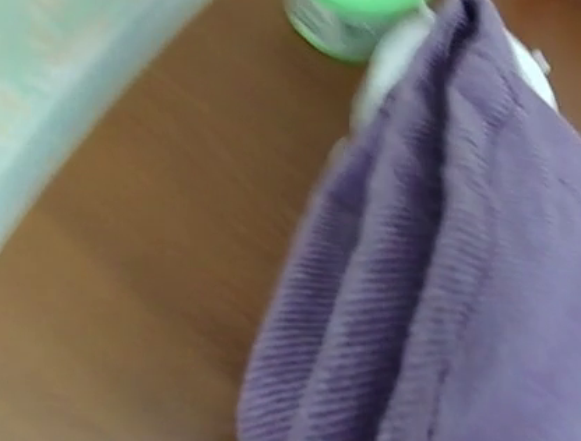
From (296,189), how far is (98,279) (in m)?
0.10

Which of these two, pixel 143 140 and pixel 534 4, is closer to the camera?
pixel 143 140

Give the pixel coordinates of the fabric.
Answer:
(478, 341)

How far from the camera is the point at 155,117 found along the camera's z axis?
27.2 cm

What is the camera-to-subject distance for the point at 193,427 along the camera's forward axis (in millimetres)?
241

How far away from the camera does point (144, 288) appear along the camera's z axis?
25.4cm

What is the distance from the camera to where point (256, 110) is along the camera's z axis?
0.28 metres

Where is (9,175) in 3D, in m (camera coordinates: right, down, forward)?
(-0.164, -0.028, 0.311)

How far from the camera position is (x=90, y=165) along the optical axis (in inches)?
10.44

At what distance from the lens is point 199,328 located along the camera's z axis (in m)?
0.25

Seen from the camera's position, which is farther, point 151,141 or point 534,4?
point 534,4

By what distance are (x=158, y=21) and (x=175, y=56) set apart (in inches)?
2.85

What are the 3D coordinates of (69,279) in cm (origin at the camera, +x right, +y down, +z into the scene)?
(-10.1, 2.6, 25.2)

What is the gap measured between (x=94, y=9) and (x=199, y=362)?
20.3 cm

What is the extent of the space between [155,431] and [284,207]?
0.12m

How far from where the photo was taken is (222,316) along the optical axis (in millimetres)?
253

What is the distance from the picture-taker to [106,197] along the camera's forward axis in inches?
10.31
